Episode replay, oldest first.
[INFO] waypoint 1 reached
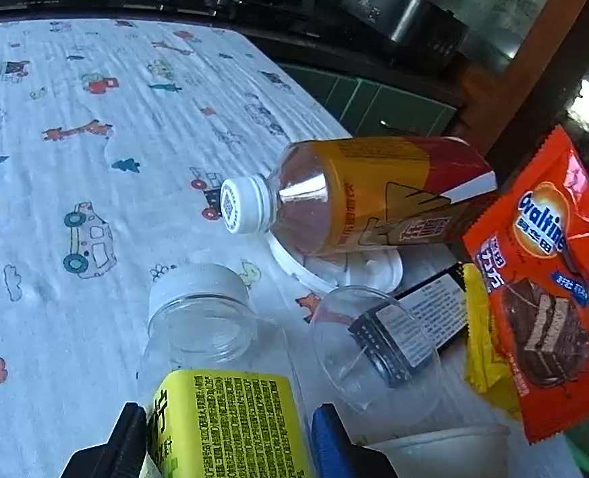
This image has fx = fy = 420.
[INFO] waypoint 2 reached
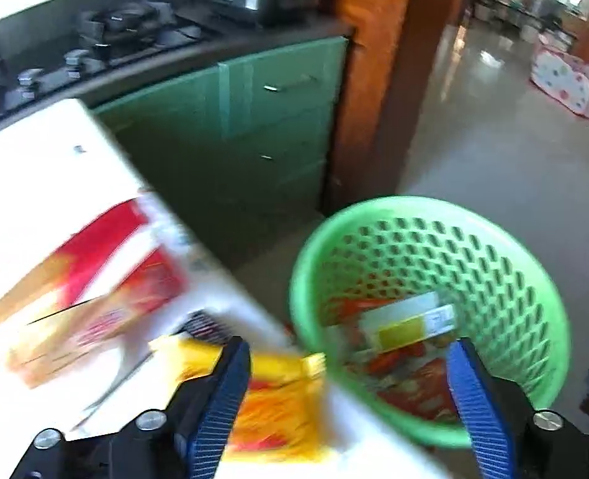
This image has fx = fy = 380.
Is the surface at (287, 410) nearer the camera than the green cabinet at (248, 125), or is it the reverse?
The surface at (287, 410) is closest.
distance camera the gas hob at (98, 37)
Depth: 27.9 inches.
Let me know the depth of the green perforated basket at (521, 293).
Approximately 14.5 inches.
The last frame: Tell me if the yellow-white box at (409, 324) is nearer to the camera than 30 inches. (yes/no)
Yes
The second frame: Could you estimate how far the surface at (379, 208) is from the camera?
The camera is 15.7 inches from the surface at (379, 208).
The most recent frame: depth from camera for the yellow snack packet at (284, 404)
Roughly 8.2 inches.
